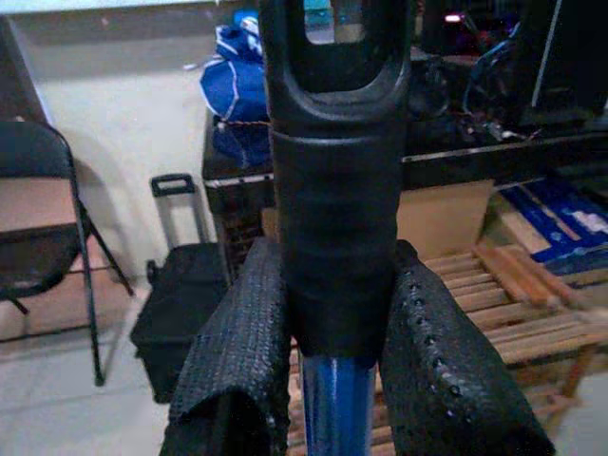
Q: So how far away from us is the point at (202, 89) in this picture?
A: about 101.8 centimeters
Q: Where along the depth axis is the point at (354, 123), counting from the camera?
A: about 6.2 centimeters
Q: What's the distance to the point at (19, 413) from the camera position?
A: about 105.7 centimeters
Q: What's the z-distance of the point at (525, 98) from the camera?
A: about 70.5 centimeters
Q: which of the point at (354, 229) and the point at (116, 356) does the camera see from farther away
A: the point at (116, 356)
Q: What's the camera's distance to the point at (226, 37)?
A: about 107.2 centimeters
